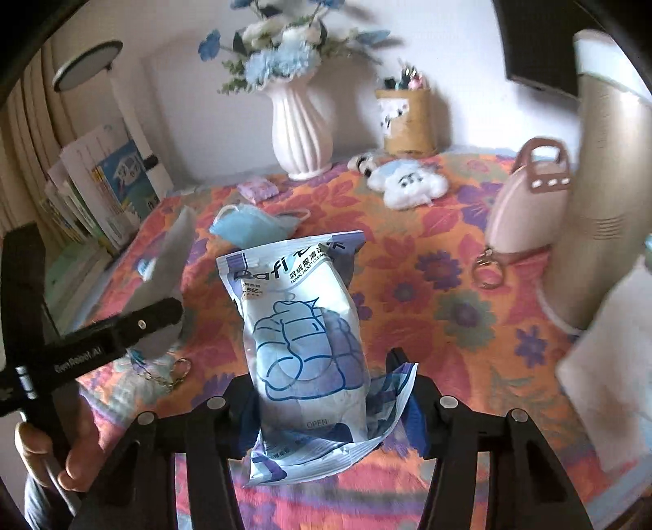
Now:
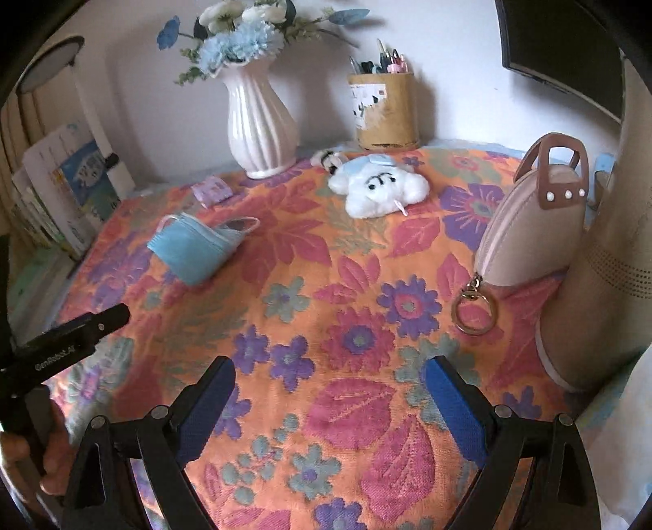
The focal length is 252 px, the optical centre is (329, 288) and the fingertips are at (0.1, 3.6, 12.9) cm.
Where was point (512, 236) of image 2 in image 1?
[511, 214]
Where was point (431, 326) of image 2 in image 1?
[457, 282]
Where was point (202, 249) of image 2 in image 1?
[265, 232]
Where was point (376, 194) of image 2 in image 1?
[407, 190]
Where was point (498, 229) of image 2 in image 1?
[499, 210]
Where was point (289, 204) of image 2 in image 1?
[332, 200]
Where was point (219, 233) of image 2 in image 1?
[279, 219]
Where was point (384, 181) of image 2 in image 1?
[414, 180]
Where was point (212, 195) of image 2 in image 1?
[261, 192]
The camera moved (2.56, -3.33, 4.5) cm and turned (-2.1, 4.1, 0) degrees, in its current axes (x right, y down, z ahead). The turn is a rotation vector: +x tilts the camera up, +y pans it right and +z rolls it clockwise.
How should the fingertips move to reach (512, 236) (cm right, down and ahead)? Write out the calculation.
Match in image 1: (511, 214)
Lens distortion: too large to triangulate
Depth ≈ 11.0 cm
Right of the camera ≈ 10.1 cm
Down from the camera ≈ -2.9 cm
Offset = (right, down, depth) - fingertips = (10.1, -2.9, 11.0) - (0.1, 3.6, 12.9) = (10.0, -6.5, -1.9) cm
Would the fingertips close on that exact spot? no
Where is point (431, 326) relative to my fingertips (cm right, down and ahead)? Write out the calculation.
Match in image 1: (457, 282)
Lens distortion: small
With the camera's turn undone = (457, 282) rotated by (2.1, -4.1, 0) degrees = (435, 273)
Parallax in y = 273 - 326 = -53 px
Pixels from centre = 273 - 288 = -15 px
Depth = (focal length · move down - pixels from centre · move ahead) / parallax = (252 · (-3.33) - (-15) · 4.5) / (-53) = (-839.16 - (-67.5)) / (-53) = -771.66 / (-53) = 14.6 cm
Right of the camera ≈ 6.4 cm
Down from the camera ≈ 2.3 cm
Offset = (right, down, depth) - fingertips = (6.4, 2.3, 14.6) - (0.1, 3.6, 12.9) = (6.3, -1.3, 1.7) cm
Would the fingertips close on that exact spot? no
